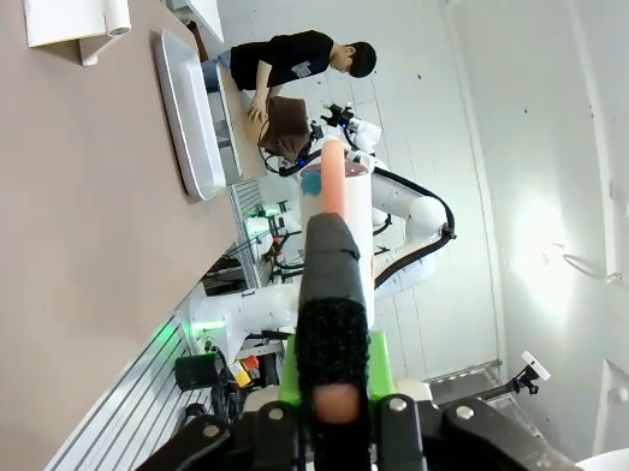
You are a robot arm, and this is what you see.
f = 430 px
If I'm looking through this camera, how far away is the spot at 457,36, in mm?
3508 mm
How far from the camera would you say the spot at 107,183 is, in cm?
49.3 cm
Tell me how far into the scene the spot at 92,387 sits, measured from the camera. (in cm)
36.1 cm
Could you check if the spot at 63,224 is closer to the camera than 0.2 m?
No
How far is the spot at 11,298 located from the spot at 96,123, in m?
0.282 m
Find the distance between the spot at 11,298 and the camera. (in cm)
28.0 cm
